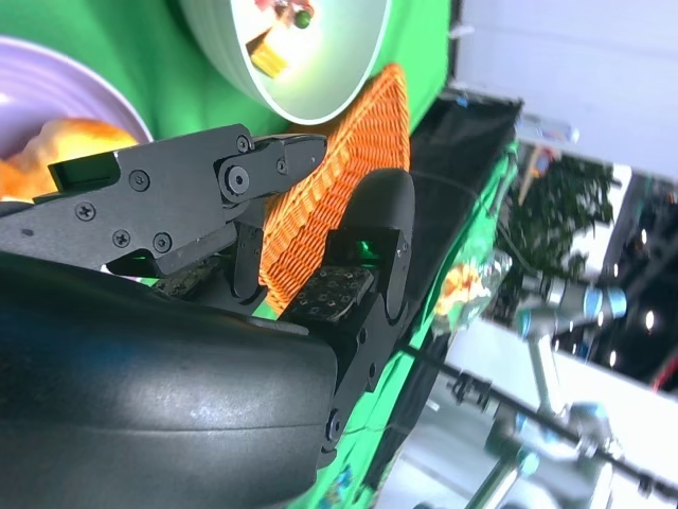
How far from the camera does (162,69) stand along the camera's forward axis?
0.967 feet

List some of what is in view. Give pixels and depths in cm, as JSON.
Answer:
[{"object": "bread", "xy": [65, 150], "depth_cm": 22.2}, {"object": "bowl", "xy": [318, 75], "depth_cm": 34.9}, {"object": "basket", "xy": [328, 191], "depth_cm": 55.3}]

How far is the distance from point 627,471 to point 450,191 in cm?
68.9

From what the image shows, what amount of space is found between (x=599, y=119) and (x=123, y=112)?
8.521ft

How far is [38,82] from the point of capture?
0.731 ft

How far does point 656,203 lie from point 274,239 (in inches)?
199.20

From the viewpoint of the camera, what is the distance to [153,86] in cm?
29.2

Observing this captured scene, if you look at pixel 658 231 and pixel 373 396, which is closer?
pixel 373 396

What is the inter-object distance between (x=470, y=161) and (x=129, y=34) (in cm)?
97.6

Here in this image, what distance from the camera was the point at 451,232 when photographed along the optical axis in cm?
102.1

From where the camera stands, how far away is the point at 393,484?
1720 mm

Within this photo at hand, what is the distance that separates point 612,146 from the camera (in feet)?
7.630

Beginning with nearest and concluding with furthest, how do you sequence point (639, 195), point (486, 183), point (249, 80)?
point (249, 80), point (486, 183), point (639, 195)

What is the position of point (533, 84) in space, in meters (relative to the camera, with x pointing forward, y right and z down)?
(2.283, 1.058, -0.945)

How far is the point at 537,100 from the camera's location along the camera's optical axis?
2337 mm

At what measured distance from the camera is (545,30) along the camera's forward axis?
2051mm

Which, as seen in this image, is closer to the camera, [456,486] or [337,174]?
[337,174]

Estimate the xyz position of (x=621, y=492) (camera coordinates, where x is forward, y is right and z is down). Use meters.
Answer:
(1.364, 0.928, 0.801)
